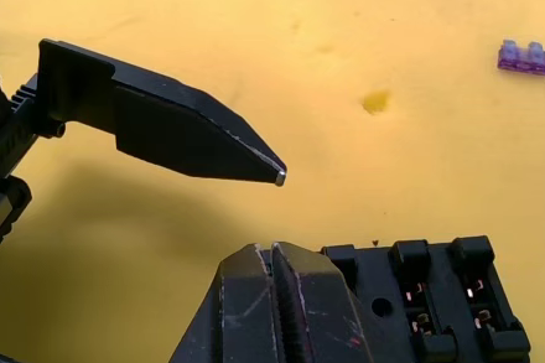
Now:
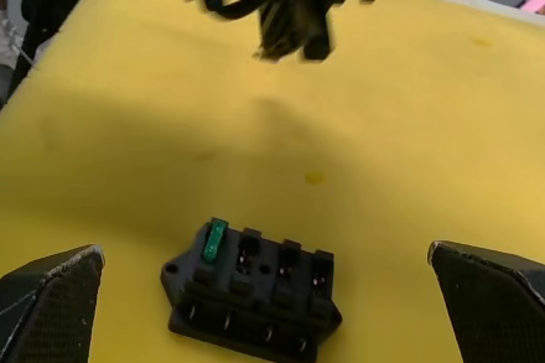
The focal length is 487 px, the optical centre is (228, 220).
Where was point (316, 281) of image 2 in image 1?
[471, 291]
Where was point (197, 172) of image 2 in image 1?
hidden
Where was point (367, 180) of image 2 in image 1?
[449, 76]
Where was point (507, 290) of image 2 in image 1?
on the gripper
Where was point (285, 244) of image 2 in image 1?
[400, 251]
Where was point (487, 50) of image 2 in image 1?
out of view
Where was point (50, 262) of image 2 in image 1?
on the gripper
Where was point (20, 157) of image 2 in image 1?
out of view
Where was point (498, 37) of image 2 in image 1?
out of view
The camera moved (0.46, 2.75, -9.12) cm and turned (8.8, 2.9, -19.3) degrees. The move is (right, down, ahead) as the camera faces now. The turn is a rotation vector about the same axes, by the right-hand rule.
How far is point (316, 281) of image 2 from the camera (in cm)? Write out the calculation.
Match in image 1: (471, 291)
Lens distortion: small
Corrected for the turn = (471, 291) rotated by (-8.8, -2.9, 19.3) degrees = (402, 441)
Parallax in y = 441 − 281 = 160 px
Pixels from centre = 441 − 220 = 221 px
Depth = (focal length × move down − pixels from centre × move ahead) / parallax = (487 × 2.75 − 221 × (-9.12)) / 160 = (1339.25 − (-2015.52)) / 160 = 3354.77 / 160 = 21.0 cm
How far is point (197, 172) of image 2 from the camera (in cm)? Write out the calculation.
Match in image 1: hidden, so can't triangulate
Depth ≈ 27.0 cm
